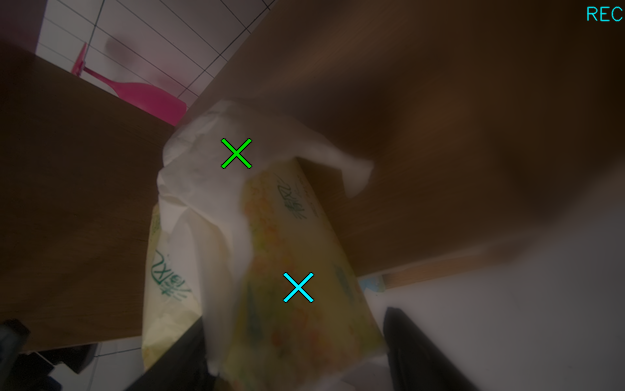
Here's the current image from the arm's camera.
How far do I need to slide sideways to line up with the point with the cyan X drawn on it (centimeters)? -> Left by 0.3 centimetres.
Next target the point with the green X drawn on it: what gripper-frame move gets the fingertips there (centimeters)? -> Left by 2.8 centimetres; up by 6.3 centimetres; forward by 2.1 centimetres.
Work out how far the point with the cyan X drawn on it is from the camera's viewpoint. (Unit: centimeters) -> 7.5 centimetres.
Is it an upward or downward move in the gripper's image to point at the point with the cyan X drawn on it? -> Up.
